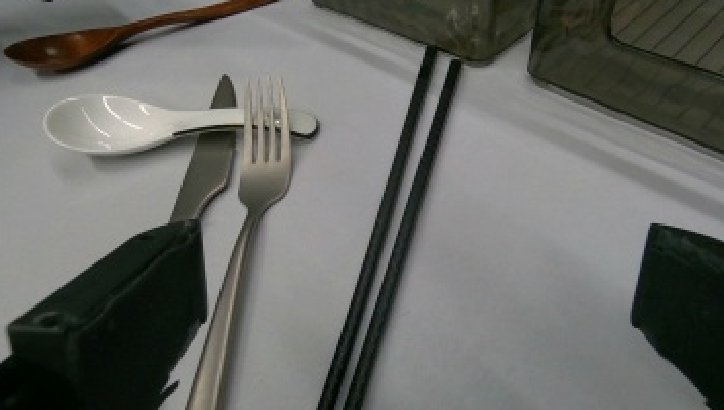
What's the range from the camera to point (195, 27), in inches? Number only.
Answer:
12.4
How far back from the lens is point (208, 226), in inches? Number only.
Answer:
7.4
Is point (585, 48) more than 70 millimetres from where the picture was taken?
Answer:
Yes.
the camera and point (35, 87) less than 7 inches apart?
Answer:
No.
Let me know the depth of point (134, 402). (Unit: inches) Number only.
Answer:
2.7
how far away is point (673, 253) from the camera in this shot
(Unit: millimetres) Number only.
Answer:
77
